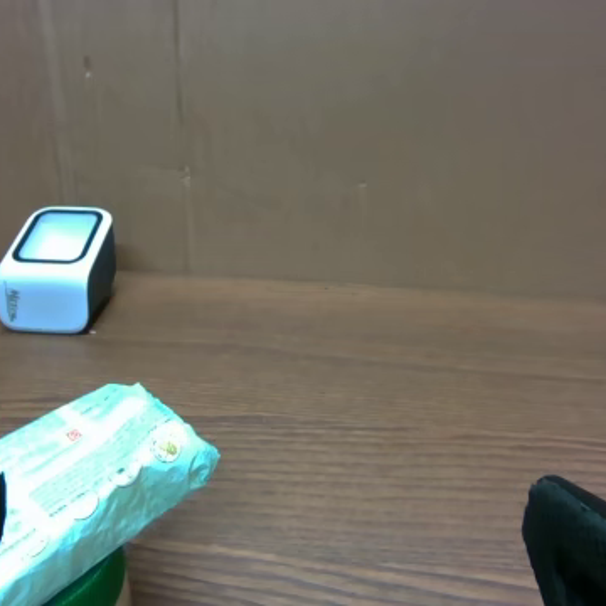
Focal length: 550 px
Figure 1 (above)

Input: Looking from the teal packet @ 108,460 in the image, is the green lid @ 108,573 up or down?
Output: down
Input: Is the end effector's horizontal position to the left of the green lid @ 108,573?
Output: No
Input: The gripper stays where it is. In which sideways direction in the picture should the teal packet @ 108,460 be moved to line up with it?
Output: right
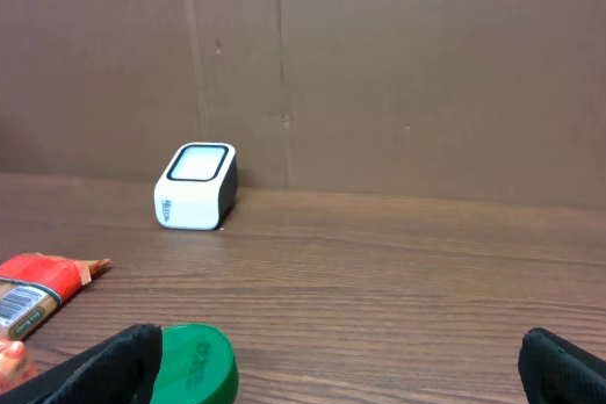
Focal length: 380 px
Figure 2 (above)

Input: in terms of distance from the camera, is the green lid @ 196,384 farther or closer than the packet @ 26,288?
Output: closer
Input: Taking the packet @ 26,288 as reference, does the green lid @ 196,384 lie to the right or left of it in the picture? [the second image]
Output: right
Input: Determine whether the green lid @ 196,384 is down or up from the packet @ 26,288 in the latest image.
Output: down
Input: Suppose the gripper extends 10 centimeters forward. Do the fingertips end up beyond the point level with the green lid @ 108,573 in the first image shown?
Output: Yes
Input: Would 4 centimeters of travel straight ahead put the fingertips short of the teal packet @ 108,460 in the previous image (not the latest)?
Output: Yes
